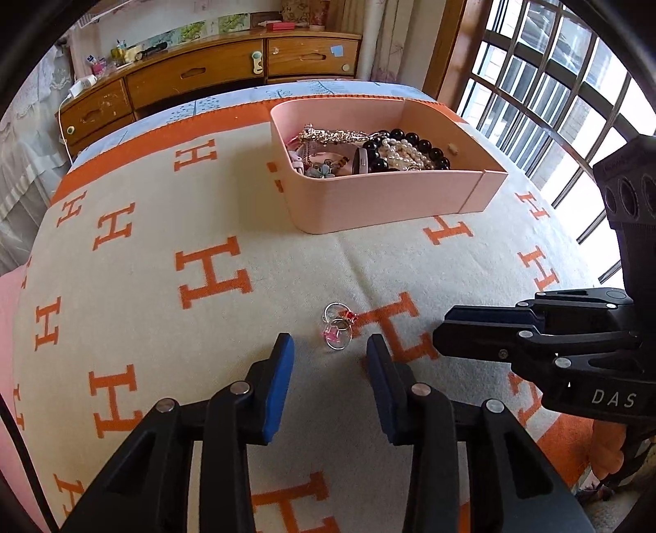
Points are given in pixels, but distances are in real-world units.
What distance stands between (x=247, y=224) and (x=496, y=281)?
0.623 feet

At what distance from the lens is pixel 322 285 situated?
0.149 metres

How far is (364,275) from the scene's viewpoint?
0.505 ft

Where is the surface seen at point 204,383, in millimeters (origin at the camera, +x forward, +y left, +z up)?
(114, 64, -55)

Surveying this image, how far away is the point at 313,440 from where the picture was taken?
0.106m

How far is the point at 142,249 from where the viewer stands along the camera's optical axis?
15.1 centimetres

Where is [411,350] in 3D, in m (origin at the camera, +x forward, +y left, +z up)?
(0.133, -0.048, -0.041)

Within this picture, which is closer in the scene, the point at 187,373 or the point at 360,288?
the point at 187,373

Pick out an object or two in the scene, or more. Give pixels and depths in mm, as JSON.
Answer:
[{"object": "blanket", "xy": [164, 230], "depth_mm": 160}, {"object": "wooden dresser", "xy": [212, 78], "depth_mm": 587}, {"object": "pink box", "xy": [381, 205], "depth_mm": 159}]

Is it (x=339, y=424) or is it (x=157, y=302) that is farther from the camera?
(x=157, y=302)

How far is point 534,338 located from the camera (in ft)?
0.250

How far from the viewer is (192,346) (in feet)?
0.404

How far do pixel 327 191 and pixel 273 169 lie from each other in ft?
0.302

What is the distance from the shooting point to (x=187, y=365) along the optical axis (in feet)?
0.385

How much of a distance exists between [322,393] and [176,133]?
32.4 cm

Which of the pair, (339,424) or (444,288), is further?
(444,288)

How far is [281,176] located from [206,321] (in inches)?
4.90

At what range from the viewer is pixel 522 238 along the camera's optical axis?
0.191 m
